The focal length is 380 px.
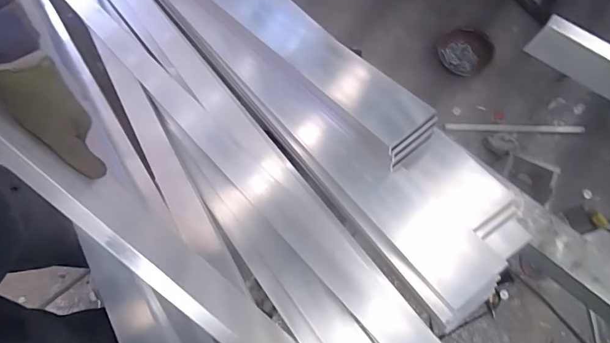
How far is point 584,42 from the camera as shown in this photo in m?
0.477

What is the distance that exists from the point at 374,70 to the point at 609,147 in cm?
107.1

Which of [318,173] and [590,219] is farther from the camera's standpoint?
[590,219]

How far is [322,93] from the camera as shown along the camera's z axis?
677mm

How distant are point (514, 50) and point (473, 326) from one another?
0.945m

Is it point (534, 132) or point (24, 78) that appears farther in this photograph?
point (534, 132)

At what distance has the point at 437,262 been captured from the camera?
21.76 inches

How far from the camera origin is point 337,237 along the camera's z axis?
612 millimetres

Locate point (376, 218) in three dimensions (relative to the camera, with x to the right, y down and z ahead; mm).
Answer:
(114, 75, 610)

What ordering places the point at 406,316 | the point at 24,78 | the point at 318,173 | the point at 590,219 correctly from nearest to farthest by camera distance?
1. the point at 24,78
2. the point at 406,316
3. the point at 318,173
4. the point at 590,219

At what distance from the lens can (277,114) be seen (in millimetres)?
740

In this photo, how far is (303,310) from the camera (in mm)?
624

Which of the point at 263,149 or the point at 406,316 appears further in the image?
the point at 263,149

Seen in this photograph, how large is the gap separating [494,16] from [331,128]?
3.496ft

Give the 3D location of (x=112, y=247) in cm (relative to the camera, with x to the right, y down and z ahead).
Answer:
(-21.8, 8.5, 43.2)

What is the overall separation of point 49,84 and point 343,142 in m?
0.429

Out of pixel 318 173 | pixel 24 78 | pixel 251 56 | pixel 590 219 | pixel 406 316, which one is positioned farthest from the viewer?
pixel 590 219

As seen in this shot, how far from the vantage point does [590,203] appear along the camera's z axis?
123.0cm

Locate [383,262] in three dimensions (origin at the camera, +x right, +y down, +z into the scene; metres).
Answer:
(0.122, 0.142, 0.597)

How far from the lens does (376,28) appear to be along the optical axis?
1380mm

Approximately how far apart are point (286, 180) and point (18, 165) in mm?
411

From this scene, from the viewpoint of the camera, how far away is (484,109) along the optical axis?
4.243ft

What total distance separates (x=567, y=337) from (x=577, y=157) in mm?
568
